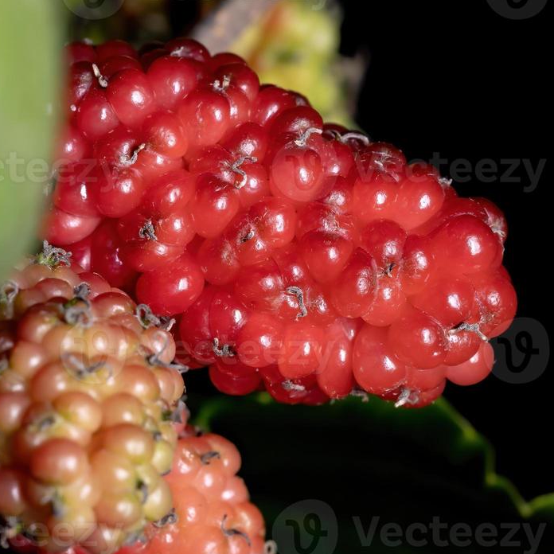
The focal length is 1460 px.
Q: What's the grasp width for the fruit cluster near <273, 232>? Give it in cm. Number only.
A: 1.4
Q: What is the real-world size of the fruit cluster near <273, 232> at its longest? Give it in cm. Number only.
A: 2.5
Q: Please report the distance between the lens and the fruit cluster near <273, 232>. Give it in cm. Number only.
A: 7.6
